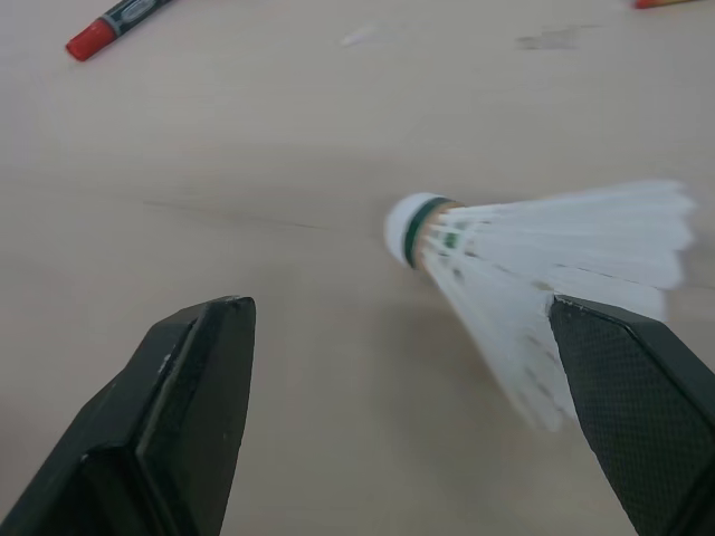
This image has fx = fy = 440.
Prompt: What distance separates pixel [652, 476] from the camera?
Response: About 6.6 cm

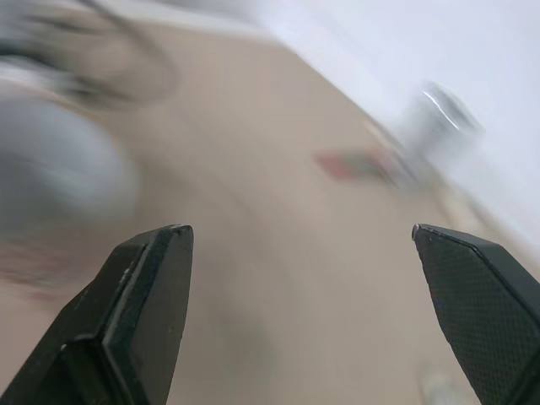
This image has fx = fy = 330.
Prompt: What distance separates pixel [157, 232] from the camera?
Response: About 8.2 cm

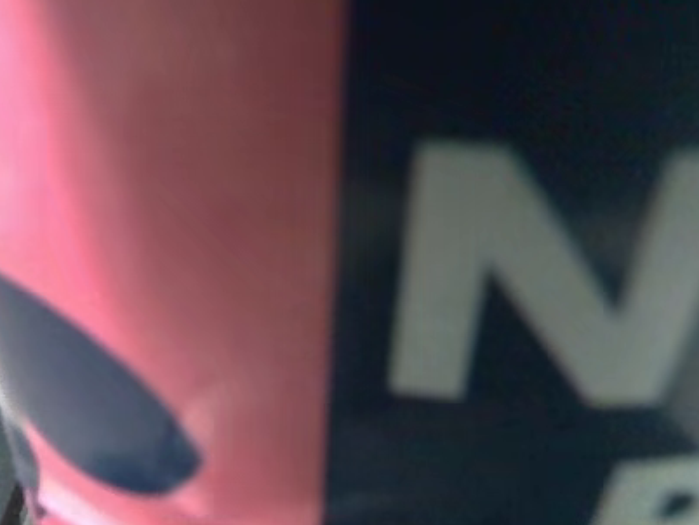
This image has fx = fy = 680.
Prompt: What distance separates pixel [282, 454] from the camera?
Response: About 5.5 cm

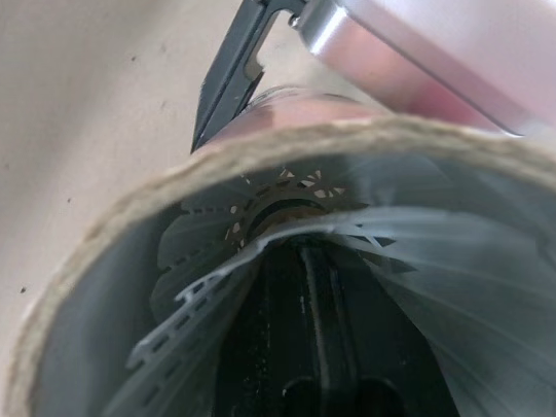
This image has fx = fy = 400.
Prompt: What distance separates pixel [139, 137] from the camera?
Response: About 19.5 cm

